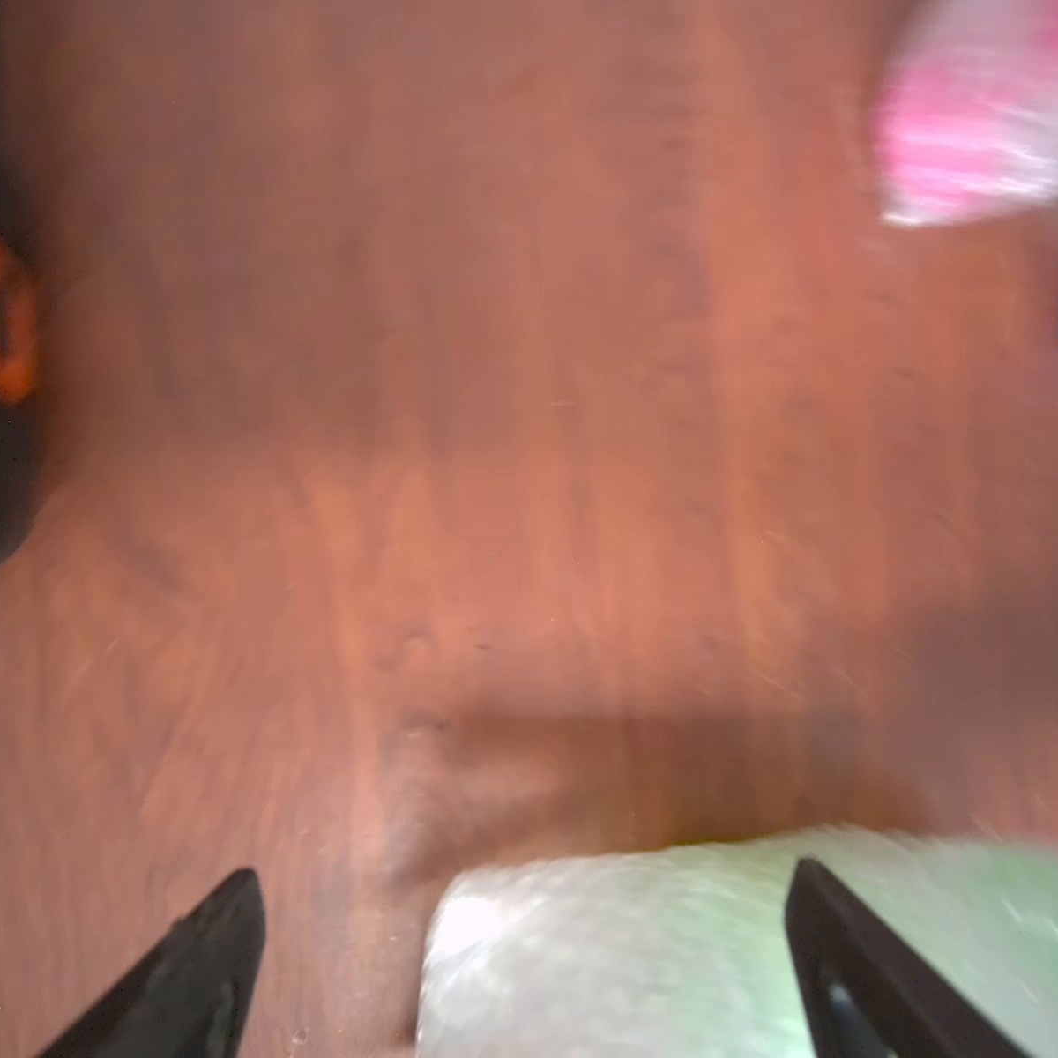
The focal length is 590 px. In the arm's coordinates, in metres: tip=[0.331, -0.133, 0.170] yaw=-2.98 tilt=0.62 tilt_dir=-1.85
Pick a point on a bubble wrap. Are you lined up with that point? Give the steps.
Bubble wrap: at (1034, 93)
Going straight down, the gripper lands at: (423, 707)
Gap right in the image ~ 0.263 m
Gap up in the image ~ 0.254 m
Image right, in the arm's axes = (cos(yaw), sin(yaw)) = (cos(-2.98), sin(-2.98)) = (-0.987, -0.161)
Image up, in the arm's axes = (-sin(yaw), cos(yaw)) = (0.161, -0.987)
Move = gap right * image right + gap up * image up = 0.263 * (-0.987, -0.161) + 0.254 * (0.161, -0.987) = (-0.219, -0.293) m
Goal = tip + move = (0.331, -0.133) + (-0.219, -0.293) = (0.112, -0.426) m
Distance to move = sqrt((-0.219)**2 + (-0.293)**2) = 0.366 m
Lined up (within 0.02 m)? 0.366 >= 0.02, so no
